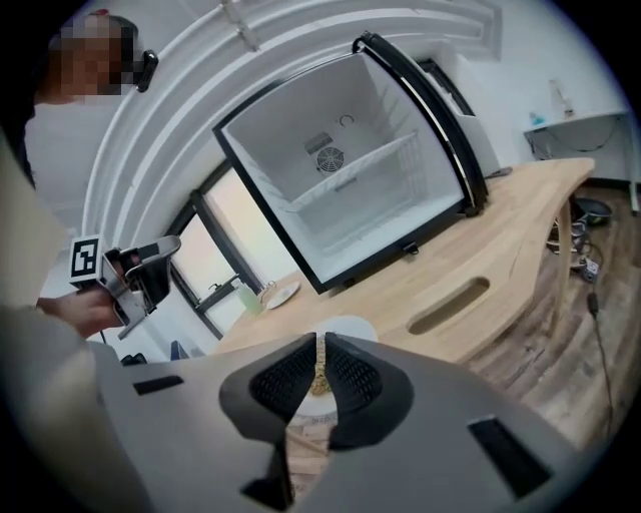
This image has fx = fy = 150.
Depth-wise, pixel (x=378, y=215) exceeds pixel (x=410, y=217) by 15 cm.
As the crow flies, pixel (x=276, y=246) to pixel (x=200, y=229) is 77 cm.
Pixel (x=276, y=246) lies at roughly 120 cm from the camera.
